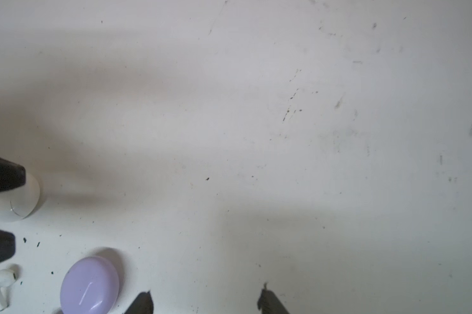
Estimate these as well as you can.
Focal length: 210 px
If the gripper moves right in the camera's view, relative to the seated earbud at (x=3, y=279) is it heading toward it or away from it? away from it
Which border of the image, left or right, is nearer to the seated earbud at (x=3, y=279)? left
